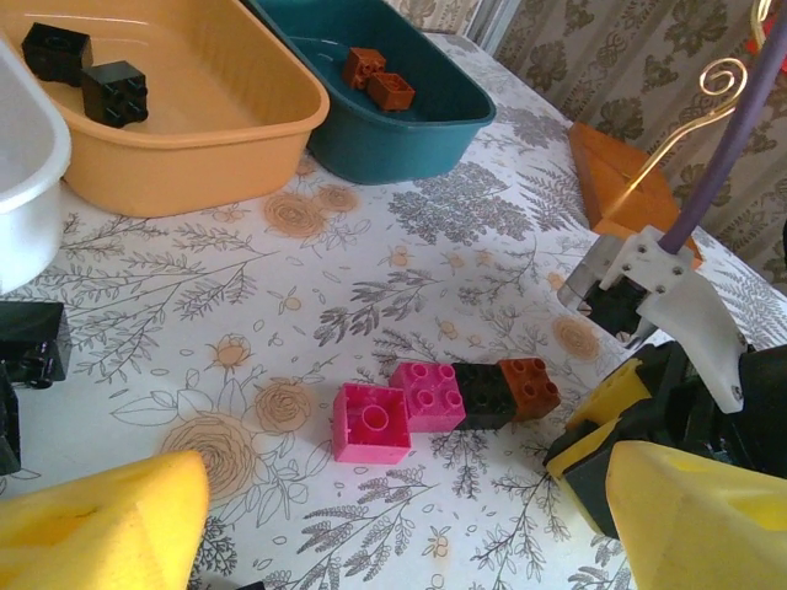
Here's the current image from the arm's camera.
Input: tool tip to the white tray at pixel (27,197), distance please
[centimetres] Return JSON.
Output: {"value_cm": 17.8}
